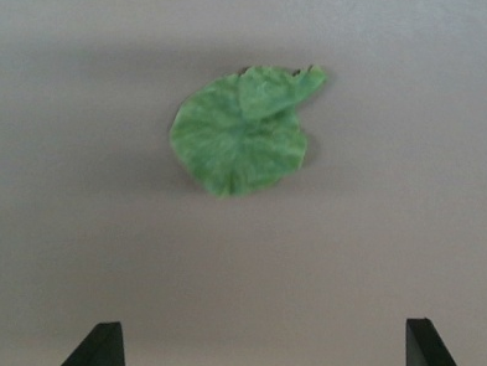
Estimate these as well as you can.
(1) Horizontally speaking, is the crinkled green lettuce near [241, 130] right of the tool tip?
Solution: No.
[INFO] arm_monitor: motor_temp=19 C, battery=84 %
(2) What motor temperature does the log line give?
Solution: The log line gives a motor temperature of 19 C.
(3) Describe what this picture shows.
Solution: A green, leaf-like item lies on a plain greyish surface, with two dark gripper tips showing at the bottom edge.
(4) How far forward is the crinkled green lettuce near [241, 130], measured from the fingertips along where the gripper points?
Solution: 0.257 m.
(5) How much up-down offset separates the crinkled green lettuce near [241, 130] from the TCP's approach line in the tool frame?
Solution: Up 0.049 m.
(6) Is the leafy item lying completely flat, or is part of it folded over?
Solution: Part of it looks folded over at the upper right.
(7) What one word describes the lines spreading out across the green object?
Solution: Veins
